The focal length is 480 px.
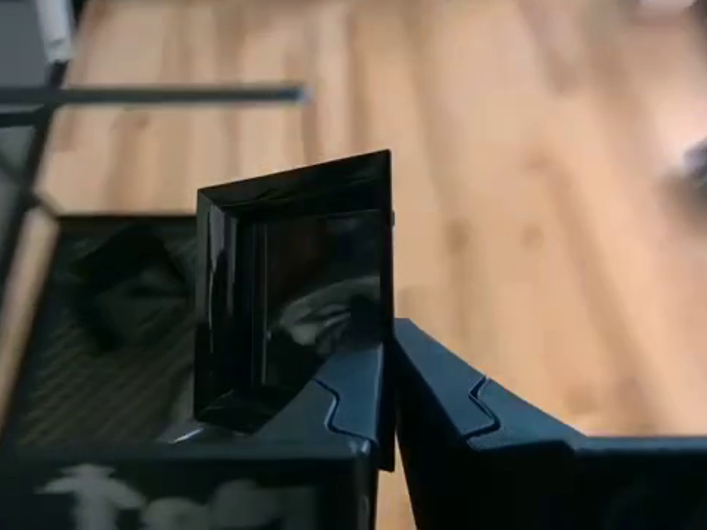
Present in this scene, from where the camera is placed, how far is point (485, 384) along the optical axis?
0.075 m

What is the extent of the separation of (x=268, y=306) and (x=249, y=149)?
0.356m

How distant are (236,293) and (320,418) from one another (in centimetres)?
8.8

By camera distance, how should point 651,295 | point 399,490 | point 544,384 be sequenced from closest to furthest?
point 399,490 → point 544,384 → point 651,295

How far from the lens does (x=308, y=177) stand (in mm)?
129

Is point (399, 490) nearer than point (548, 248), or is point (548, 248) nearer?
point (399, 490)

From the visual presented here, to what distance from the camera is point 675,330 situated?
38.7cm

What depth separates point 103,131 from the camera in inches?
18.62

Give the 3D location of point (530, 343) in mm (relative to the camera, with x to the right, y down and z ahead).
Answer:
(141, 62, 380)

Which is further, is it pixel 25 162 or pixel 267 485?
pixel 25 162

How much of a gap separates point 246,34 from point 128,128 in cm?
17.8

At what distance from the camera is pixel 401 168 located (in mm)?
458

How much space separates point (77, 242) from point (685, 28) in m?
0.700

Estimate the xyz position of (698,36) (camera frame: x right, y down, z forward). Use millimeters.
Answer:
(403, -267, 555)

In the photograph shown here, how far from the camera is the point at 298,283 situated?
0.447 ft

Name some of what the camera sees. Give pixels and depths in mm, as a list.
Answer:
- glossy black square mini plate (296,287): 136 mm

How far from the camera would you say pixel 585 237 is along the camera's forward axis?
426 mm

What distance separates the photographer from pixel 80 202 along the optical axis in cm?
43.3
